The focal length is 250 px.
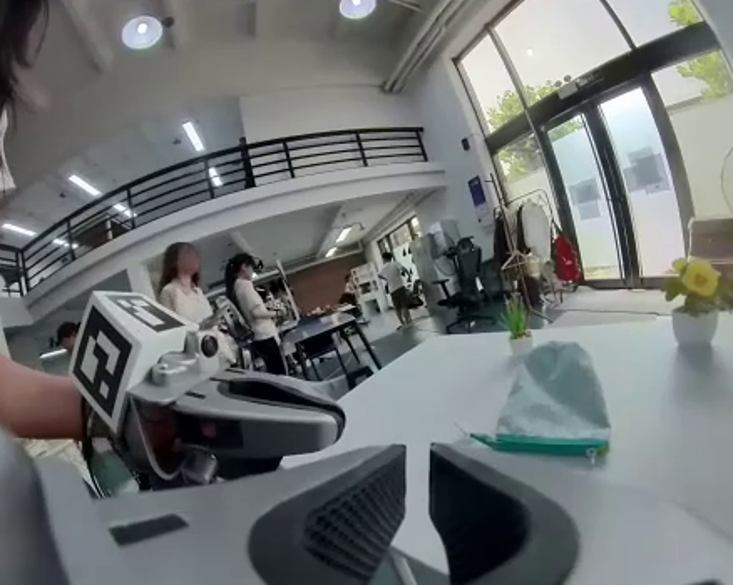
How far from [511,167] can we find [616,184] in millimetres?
1662

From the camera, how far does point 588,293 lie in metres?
2.530

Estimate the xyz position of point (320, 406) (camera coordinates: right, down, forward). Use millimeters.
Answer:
(-35, 80, 170)

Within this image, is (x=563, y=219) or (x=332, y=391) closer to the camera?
(x=332, y=391)

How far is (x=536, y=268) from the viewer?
9.384 ft

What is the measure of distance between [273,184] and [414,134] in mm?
2815

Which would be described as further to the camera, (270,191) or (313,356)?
(270,191)

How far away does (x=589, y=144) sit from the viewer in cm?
212.1

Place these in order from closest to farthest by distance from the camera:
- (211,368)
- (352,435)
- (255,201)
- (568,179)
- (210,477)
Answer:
(210,477), (211,368), (352,435), (568,179), (255,201)

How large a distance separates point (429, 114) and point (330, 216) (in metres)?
2.665

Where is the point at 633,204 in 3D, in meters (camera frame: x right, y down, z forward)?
(2.963, -1.125, 1.845)

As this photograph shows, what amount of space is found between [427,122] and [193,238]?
4.365m

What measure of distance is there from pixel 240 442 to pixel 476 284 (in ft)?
9.947

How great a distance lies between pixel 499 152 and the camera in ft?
11.279

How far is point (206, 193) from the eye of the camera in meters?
3.620

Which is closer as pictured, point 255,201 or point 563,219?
point 563,219

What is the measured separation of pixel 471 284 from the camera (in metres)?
2.853

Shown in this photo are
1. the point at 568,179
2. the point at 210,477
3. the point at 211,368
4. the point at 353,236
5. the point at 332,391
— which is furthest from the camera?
the point at 353,236

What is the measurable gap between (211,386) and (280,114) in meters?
4.978

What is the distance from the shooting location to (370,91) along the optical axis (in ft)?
14.034

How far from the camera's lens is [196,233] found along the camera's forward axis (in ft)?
10.960

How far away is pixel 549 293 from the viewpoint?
111.72 inches

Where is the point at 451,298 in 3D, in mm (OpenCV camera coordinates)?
(1079, 65, 3107)
